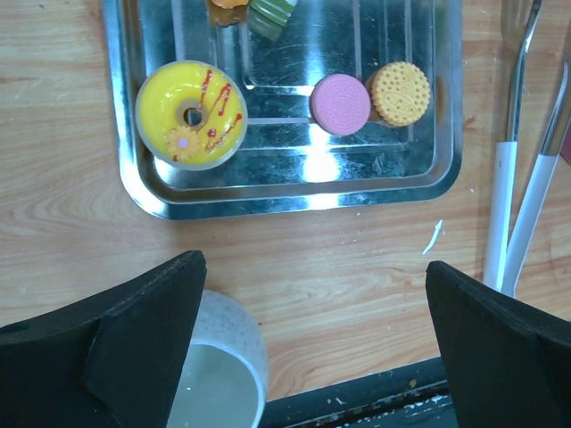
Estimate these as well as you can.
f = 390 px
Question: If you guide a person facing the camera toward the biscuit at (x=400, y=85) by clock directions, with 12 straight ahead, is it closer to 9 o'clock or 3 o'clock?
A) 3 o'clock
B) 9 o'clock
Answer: B

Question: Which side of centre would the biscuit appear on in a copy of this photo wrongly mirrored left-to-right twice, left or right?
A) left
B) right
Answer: B

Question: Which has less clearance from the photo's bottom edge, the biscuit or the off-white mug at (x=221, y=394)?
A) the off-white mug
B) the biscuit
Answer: A

